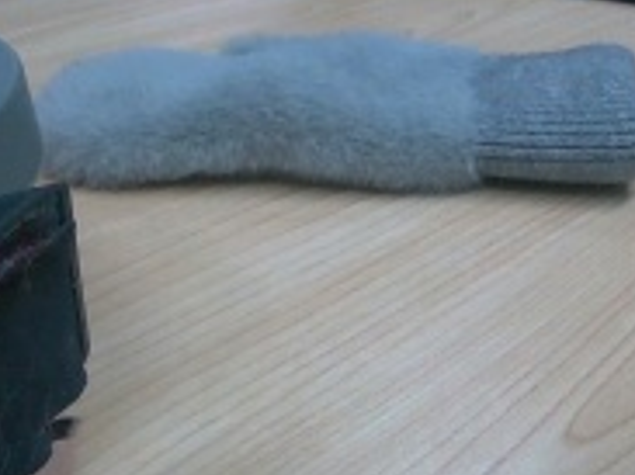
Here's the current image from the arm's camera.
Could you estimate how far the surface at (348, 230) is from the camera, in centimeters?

Somewhere near 24.2 cm.

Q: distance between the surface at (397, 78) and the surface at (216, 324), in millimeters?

Close to 114 mm.

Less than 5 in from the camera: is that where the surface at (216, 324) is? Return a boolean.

false

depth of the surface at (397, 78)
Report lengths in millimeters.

About 266 mm from the camera.

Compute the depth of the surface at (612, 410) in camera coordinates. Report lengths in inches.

Roughly 6.9 in.

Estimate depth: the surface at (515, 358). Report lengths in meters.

I'd say 0.191 m.

